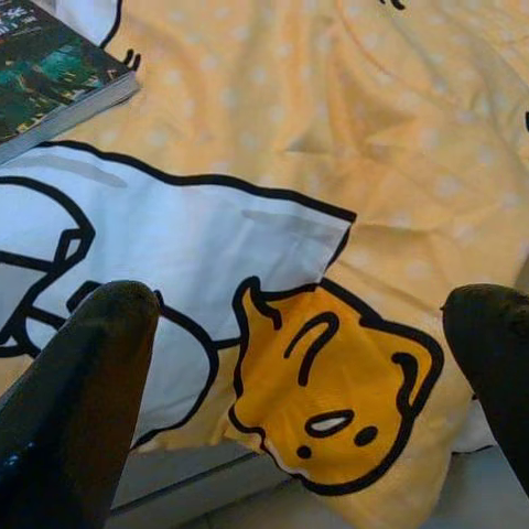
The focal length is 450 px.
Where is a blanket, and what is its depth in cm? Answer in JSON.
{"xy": [317, 165], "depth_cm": 24.8}
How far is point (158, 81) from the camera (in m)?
0.27
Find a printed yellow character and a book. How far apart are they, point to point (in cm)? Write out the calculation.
Printed yellow character: at (334, 380), depth ≈ 23.4 cm
Book: at (9, 77), depth ≈ 26.5 cm
Difference across the image ≈ 25.5 cm
Depth difference = 26.5 − 23.4 = 3.1 cm
Distance = √(difference across the image² + depth difference²) = √(25.5² + 3.1²) = 25.7 cm
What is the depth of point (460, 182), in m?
0.22
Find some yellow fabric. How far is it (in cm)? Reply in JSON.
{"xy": [371, 107], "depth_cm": 24.4}
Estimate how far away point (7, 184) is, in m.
0.23
